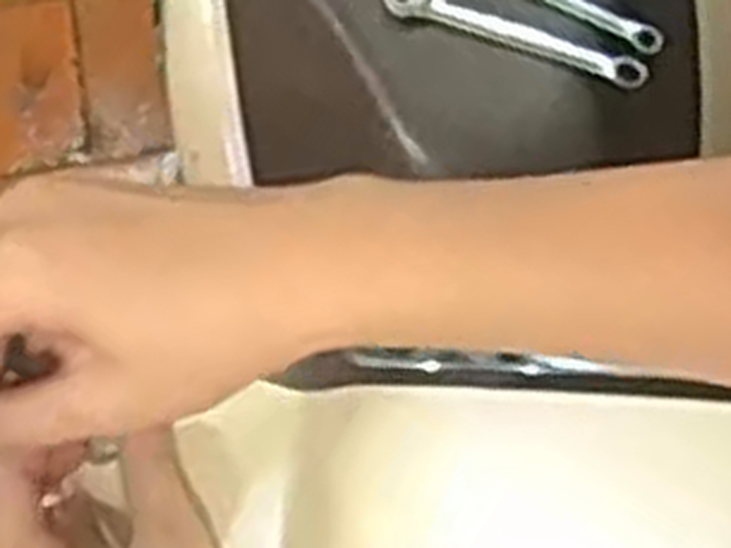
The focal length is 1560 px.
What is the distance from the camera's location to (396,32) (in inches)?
40.24

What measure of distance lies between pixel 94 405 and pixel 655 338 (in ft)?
0.541

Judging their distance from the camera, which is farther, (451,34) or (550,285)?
(451,34)

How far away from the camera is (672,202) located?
0.442 meters

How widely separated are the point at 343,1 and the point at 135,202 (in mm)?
611

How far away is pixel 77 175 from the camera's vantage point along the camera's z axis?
0.454 metres

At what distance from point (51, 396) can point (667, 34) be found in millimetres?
637

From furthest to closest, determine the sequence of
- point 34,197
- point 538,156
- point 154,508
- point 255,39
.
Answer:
point 255,39
point 538,156
point 154,508
point 34,197

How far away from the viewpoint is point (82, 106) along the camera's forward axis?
1967 mm

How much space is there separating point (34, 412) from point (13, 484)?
0.056 metres

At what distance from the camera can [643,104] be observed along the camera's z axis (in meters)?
0.982

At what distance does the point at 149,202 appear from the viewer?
0.455 m

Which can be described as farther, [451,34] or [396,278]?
[451,34]

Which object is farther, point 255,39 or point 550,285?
point 255,39

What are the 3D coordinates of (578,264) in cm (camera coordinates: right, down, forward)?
(6.1, -0.3, 44.8)

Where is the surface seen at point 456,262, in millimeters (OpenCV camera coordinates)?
(26, -4, 454)

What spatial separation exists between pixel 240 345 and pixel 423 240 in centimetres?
6.1

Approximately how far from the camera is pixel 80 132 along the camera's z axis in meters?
1.939

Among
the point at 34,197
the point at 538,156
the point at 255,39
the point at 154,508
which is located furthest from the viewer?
the point at 255,39

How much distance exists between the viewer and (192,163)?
1193 mm

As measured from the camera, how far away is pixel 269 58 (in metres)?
1.072

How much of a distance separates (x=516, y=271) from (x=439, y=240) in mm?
24

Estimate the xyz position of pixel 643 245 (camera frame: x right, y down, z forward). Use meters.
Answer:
(0.078, -0.008, 0.443)
